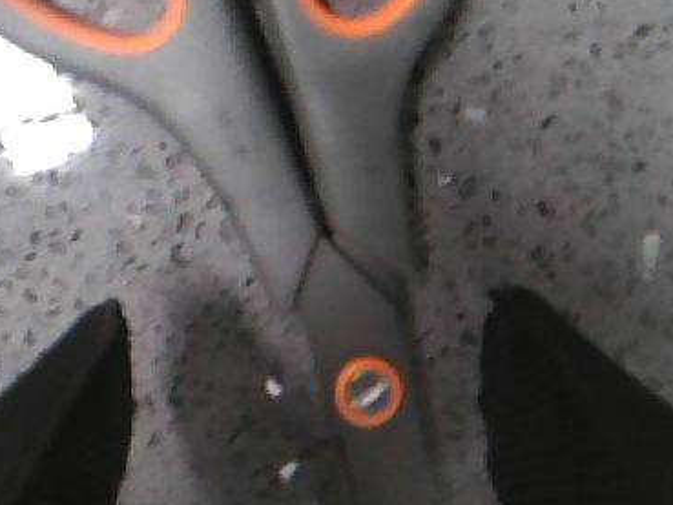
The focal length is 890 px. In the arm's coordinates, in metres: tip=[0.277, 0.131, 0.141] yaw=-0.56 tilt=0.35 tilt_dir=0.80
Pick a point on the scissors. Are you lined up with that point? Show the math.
Scissors: at (239, 57)
Going straight down, the gripper lands at: (310, 324)
Error right in the image: about -0.009 m
Error up in the image: about 0.041 m
Image right, in the arm's axes = (cos(yaw), sin(yaw)) = (cos(-0.56), sin(-0.56)) = (0.847, -0.531)
Image up, in the arm's axes = (-sin(yaw), cos(yaw)) = (0.531, 0.847)
Move = error right * image right + error up * image up = -0.009 * (0.847, -0.531) + 0.041 * (0.531, 0.847) = (0.014, 0.040) m
Target = tip + move = (0.277, 0.131) + (0.014, 0.040) = (0.291, 0.171) m
Distance to move = sqrt(0.014^2 + 0.040^2) = 0.042 m
Lined up (within 0.02 m)? 0.042 >= 0.02, so no
